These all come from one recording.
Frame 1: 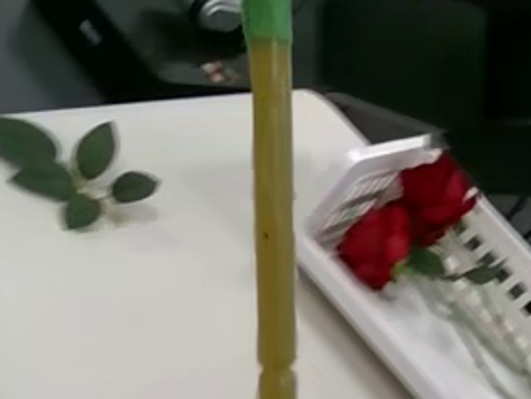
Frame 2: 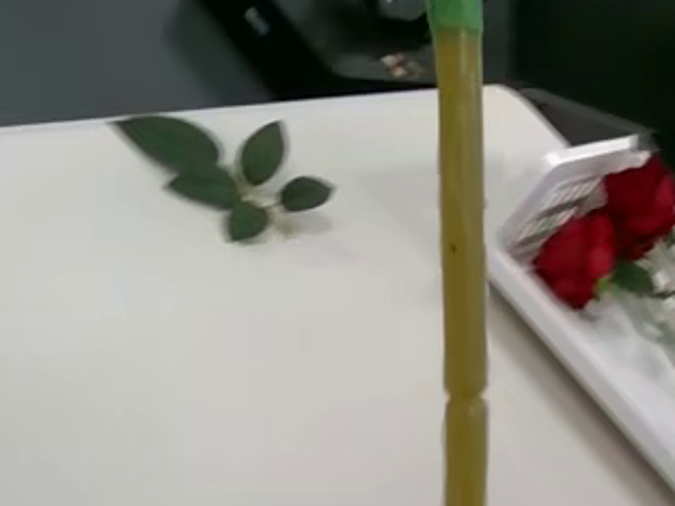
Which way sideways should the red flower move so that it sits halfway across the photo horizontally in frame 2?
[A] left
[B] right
A
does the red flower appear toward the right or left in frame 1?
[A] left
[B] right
B
